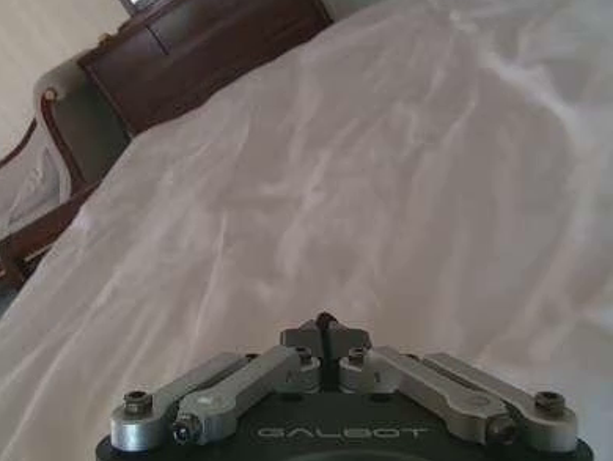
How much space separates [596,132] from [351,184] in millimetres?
247

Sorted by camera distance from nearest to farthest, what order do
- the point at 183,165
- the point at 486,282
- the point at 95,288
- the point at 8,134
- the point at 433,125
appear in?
the point at 486,282
the point at 433,125
the point at 95,288
the point at 183,165
the point at 8,134

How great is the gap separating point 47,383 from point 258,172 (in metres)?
0.374

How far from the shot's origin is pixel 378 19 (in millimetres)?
1284

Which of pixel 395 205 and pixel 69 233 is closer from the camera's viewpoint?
pixel 395 205

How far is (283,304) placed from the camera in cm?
54.0

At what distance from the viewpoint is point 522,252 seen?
17.43 inches

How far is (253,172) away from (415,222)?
0.374 m

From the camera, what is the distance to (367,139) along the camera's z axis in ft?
2.429

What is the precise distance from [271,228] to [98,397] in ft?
0.802

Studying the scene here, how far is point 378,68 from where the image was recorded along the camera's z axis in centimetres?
98.8

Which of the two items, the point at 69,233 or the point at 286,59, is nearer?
the point at 69,233

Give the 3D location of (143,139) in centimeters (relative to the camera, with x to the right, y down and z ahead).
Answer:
(-39.8, -22.3, 149.1)

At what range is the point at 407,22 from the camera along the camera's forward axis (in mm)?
1143

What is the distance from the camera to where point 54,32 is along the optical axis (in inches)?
128.02

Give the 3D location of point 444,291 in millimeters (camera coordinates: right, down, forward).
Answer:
(99, 44, 452)

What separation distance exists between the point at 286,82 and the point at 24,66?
2687 millimetres

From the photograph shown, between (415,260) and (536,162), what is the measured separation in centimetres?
13.3

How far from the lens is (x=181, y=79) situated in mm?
2931

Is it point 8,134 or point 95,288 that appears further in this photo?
point 8,134

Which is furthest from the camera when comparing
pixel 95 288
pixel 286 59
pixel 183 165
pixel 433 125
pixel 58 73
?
pixel 58 73

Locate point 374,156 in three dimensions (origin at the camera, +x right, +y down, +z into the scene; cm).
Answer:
(7.5, -8.2, 68.1)

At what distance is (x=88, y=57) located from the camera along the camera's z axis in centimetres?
288.5
